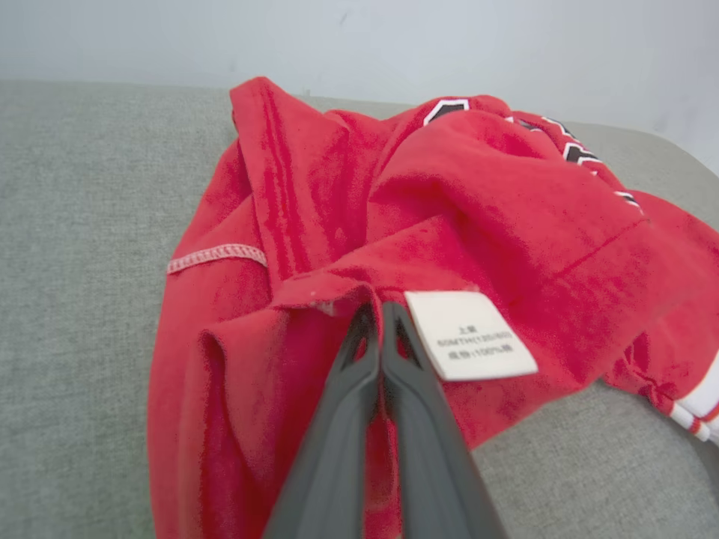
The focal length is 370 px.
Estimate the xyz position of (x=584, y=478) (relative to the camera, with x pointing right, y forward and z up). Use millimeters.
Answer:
(83, 135, -77)

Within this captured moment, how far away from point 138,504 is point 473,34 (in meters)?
0.561

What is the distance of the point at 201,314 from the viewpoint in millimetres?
124

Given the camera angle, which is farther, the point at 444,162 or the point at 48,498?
the point at 444,162

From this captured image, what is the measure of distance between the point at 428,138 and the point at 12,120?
208 millimetres

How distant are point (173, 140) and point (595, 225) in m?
0.200

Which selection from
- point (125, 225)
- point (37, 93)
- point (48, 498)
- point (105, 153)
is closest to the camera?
point (48, 498)

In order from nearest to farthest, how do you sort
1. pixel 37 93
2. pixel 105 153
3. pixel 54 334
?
pixel 54 334 < pixel 105 153 < pixel 37 93

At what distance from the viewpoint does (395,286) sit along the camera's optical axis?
0.109 m

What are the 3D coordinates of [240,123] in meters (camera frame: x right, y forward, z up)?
(-0.055, 0.170, 0.067)

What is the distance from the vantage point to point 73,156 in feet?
0.569

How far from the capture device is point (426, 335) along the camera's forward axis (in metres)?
0.095

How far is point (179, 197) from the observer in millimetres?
169

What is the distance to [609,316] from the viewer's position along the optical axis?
103mm

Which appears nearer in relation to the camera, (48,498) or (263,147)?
(48,498)

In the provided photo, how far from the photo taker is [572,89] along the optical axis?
0.598m

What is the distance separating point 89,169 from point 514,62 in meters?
0.558

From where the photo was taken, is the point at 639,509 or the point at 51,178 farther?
the point at 51,178

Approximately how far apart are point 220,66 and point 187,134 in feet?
0.858

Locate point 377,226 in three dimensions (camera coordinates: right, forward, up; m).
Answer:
(0.007, 0.140, 0.016)

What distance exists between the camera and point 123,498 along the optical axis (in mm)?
100

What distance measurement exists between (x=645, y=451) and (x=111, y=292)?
0.216 metres

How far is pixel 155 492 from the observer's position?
0.098 metres
